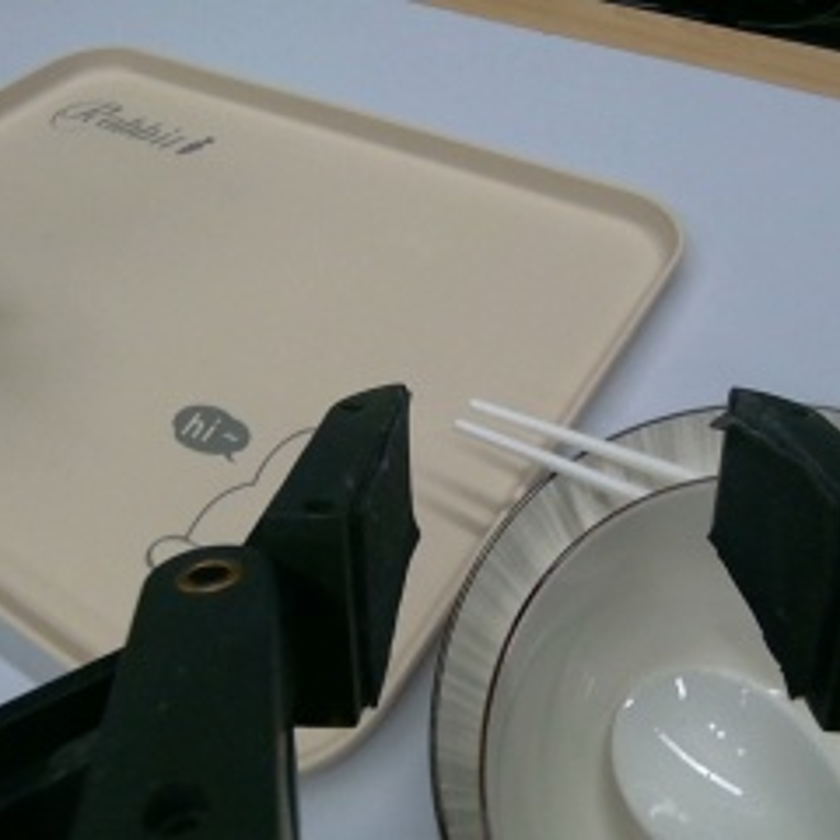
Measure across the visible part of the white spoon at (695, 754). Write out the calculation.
Real size ≈ 5.2 cm
Edges: (610, 754), (824, 754)
Apparent size = 824 − 610 = 214 px
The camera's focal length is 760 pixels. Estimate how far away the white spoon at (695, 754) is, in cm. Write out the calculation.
Depth = focal length × real size ÷ apparent size = 760 × 5.2 ÷ 214 = 18.5 cm
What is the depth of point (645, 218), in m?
0.321
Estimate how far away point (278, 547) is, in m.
0.074
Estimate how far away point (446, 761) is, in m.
0.171
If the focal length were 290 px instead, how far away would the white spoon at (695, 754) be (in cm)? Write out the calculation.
Depth = focal length × real size ÷ apparent size = 290 × 5.2 ÷ 214 = 7.0 cm
